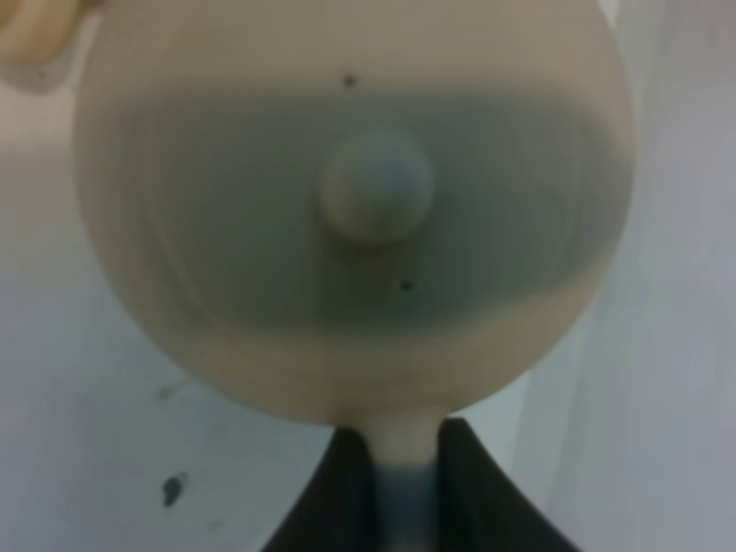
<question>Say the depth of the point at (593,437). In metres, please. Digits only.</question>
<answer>0.345</answer>
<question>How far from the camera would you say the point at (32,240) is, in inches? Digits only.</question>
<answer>5.3</answer>
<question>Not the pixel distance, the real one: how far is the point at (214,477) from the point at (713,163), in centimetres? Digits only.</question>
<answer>26.6</answer>
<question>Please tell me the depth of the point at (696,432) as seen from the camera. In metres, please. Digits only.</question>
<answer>0.324</answer>
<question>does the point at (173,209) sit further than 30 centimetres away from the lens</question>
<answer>Nope</answer>
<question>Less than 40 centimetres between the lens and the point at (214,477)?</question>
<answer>Yep</answer>
